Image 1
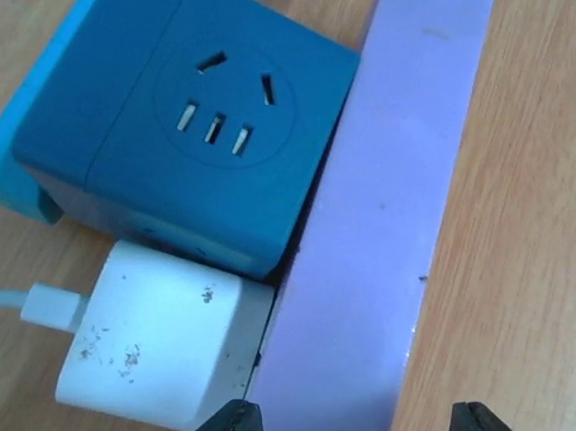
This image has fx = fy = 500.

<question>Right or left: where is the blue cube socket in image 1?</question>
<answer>left</answer>
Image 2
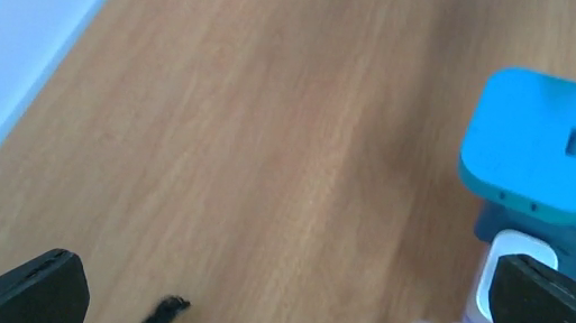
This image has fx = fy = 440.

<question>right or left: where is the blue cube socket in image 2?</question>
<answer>right</answer>
